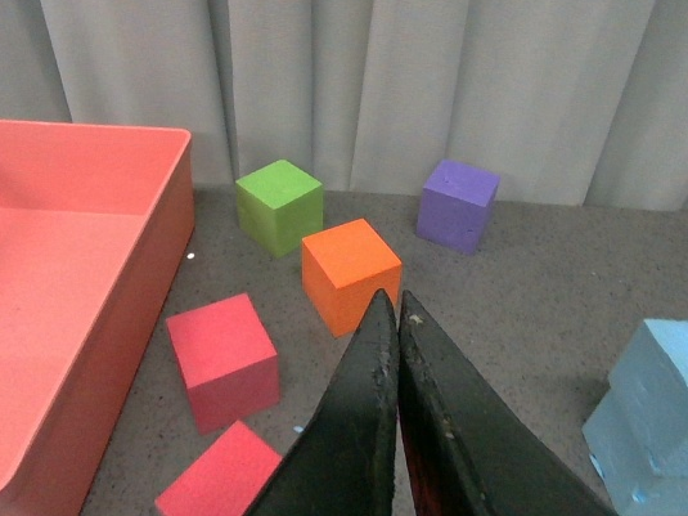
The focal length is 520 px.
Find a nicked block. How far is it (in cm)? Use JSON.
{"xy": [224, 349], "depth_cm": 32.7}
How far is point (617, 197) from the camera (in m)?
0.588
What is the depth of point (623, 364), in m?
0.309
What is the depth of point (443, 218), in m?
0.498
